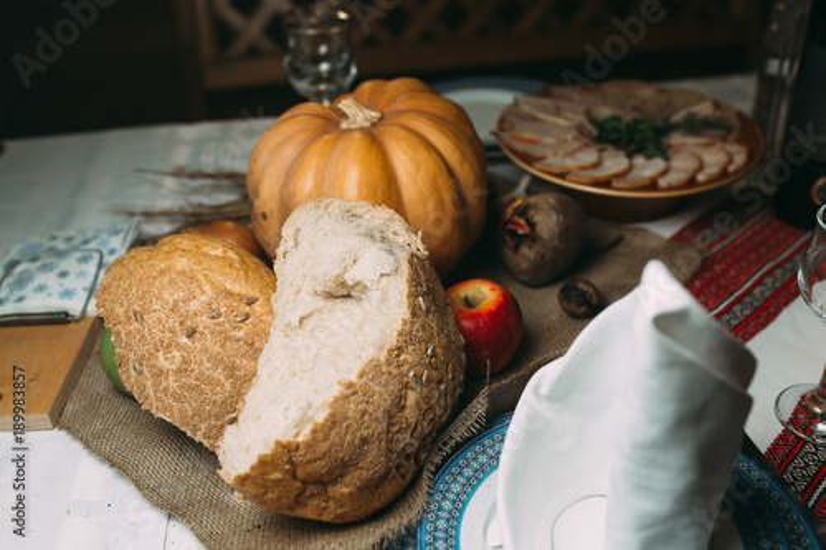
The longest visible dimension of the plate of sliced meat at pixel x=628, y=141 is 29.5 centimetres.
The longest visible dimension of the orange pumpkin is 22.6 centimetres.
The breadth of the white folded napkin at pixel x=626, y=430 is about 13.9 centimetres.
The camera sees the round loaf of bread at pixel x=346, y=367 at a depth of 74.3 centimetres.
